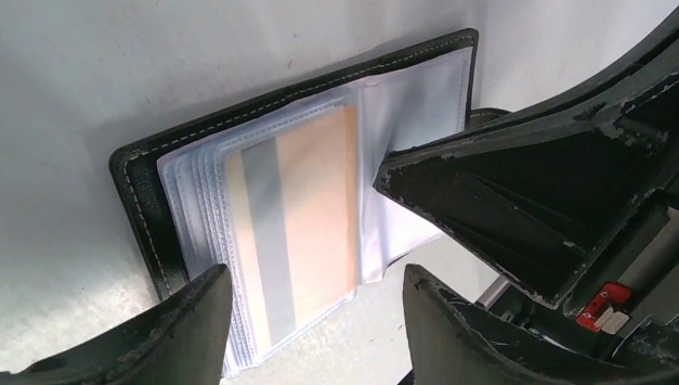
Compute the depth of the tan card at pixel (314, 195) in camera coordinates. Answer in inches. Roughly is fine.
7
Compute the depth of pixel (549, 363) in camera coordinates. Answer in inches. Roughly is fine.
3
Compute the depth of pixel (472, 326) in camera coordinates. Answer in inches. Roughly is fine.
4
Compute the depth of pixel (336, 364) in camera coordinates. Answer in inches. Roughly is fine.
10
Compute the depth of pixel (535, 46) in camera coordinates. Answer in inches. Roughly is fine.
10
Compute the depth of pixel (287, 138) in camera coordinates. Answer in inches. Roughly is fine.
6
